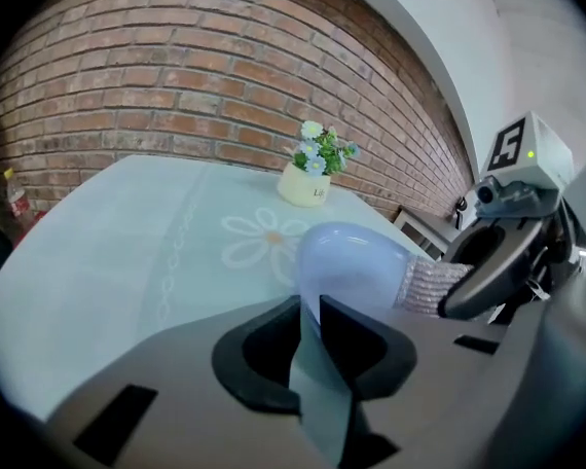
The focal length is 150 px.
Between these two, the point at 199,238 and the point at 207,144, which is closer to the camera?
the point at 199,238

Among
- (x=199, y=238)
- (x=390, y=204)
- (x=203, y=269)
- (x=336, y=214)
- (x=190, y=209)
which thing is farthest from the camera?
(x=390, y=204)

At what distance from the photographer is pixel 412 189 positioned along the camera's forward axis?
0.820 meters

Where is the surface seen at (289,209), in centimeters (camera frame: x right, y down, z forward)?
(-0.8, -5.0, 30.8)

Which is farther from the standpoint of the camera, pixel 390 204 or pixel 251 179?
pixel 390 204

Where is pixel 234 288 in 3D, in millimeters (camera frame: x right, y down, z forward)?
(-56, 52, 144)

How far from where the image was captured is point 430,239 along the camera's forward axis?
722 mm

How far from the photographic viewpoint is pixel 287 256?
20.0cm

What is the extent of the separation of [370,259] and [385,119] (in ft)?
2.068

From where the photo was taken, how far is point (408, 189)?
0.804 m

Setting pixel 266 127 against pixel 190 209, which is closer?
pixel 190 209

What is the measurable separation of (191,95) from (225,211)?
1.160ft

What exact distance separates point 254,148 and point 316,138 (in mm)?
255

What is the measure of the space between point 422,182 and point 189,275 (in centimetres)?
124.2

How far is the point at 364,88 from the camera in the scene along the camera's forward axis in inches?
14.66

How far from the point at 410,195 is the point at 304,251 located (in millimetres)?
1067

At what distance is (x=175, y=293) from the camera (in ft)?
0.386

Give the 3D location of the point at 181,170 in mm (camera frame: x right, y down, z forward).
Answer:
(-263, -144, 306)

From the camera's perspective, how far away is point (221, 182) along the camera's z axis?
31.4cm

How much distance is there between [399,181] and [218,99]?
2.982 feet

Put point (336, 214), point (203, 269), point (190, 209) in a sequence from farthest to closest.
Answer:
point (336, 214) → point (190, 209) → point (203, 269)

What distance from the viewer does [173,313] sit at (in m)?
0.105

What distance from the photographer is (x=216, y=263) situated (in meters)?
0.158
